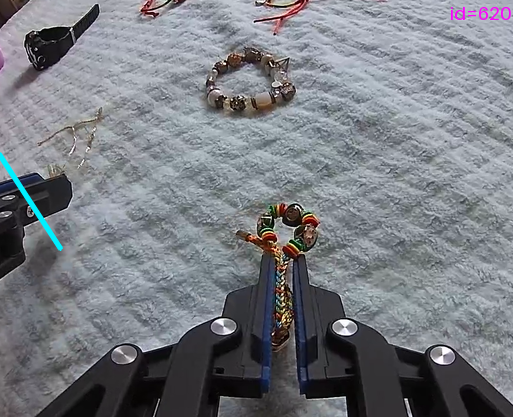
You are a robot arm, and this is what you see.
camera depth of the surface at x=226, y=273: 14.4 cm.
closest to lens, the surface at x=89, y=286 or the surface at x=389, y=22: The surface at x=89, y=286.
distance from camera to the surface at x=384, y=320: 12.3 cm.
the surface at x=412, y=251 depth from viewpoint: 13.7 cm.
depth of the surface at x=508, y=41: 22.2 cm.
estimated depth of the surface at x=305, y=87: 19.8 cm.
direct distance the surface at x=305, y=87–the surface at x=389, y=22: 14.2 cm.
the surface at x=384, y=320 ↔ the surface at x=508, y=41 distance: 33.1 cm.
